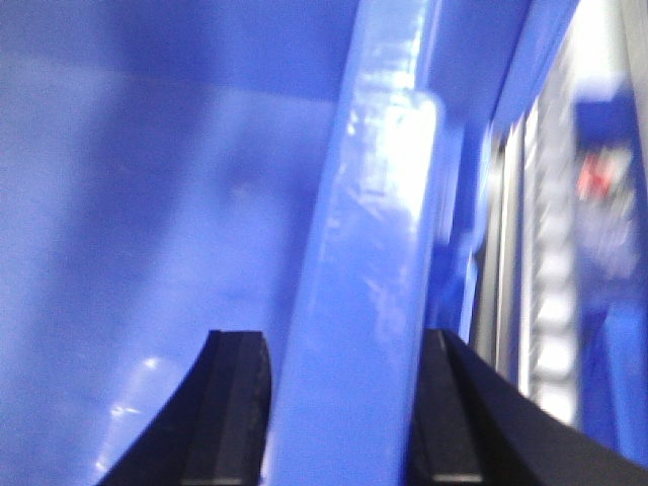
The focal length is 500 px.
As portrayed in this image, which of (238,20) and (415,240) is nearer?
(415,240)

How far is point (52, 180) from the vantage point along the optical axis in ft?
0.935

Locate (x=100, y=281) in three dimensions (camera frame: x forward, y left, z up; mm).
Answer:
(263, 117, -29)

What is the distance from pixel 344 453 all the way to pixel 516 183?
15.54 inches

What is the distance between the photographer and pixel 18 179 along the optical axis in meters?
0.287

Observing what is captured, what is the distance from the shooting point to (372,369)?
93 mm

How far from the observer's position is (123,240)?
0.271 meters

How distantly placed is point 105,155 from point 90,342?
106mm

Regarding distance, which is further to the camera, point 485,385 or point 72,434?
point 72,434

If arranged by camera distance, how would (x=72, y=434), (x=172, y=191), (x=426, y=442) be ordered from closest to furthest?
(x=426, y=442), (x=72, y=434), (x=172, y=191)

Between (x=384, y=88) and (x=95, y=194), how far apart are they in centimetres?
20.9

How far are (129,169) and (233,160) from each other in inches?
2.35

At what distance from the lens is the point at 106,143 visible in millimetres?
291

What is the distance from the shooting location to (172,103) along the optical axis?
298mm

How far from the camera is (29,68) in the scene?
0.308m

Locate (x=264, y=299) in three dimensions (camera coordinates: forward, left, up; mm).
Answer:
(257, 30, -37)

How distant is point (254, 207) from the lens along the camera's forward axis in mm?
273

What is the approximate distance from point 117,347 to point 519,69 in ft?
0.832

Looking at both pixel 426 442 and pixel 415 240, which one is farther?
pixel 415 240

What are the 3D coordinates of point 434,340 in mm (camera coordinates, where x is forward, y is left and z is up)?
(105, -23, -24)

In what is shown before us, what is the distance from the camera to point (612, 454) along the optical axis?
0.217 ft

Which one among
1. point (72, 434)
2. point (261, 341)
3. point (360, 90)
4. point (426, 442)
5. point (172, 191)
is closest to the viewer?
point (426, 442)

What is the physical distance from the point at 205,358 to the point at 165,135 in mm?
220
